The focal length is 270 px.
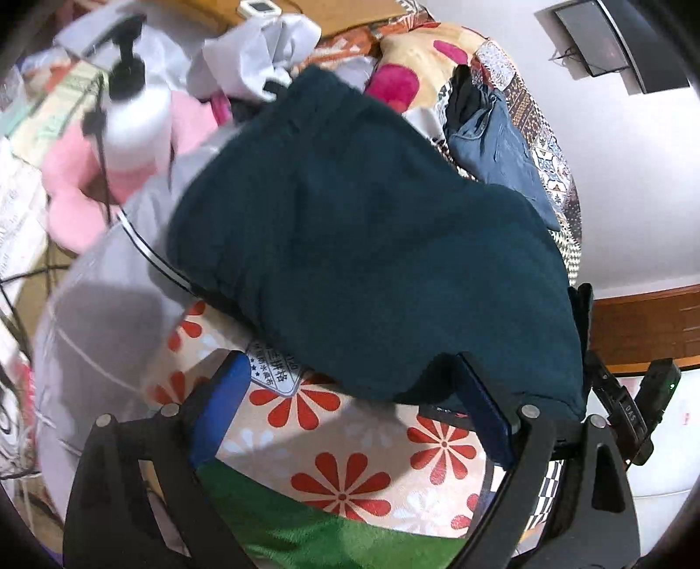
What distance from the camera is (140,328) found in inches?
4.22

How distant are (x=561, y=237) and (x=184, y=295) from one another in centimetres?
53.7

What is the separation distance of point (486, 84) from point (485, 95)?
119 mm

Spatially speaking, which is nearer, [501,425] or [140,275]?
[501,425]

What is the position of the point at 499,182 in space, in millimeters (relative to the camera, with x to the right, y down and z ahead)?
(219, -147, 331)

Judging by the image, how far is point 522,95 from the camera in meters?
0.501

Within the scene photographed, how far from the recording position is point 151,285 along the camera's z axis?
0.114 meters

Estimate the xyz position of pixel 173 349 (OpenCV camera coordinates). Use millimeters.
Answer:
(-83, 32, 104)

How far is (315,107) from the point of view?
13.6 cm

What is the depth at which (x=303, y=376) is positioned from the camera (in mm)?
117

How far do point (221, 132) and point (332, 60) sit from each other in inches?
10.06

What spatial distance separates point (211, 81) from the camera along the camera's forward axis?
18.8cm

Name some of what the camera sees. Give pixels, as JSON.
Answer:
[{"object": "white pump bottle", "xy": [131, 110]}, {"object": "floral bedspread", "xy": [341, 464]}, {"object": "dark teal pants", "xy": [371, 228]}]

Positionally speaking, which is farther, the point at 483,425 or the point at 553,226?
the point at 553,226

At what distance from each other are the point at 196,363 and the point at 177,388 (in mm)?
16

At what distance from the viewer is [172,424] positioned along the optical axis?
60 mm

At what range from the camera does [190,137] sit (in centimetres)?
18.8
